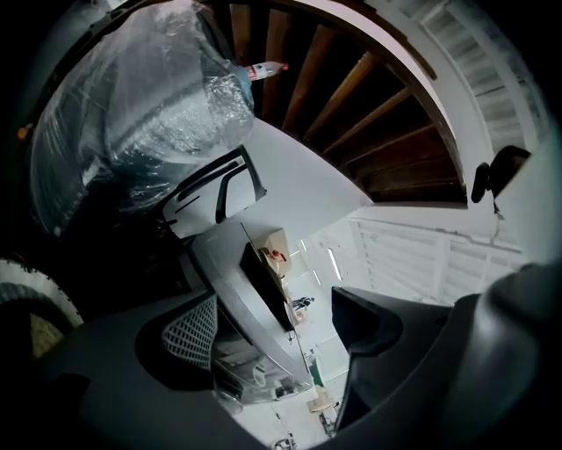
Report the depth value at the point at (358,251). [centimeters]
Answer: Estimated at 237cm.
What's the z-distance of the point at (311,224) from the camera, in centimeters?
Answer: Its depth is about 161cm.
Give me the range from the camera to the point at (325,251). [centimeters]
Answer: That's 379cm.
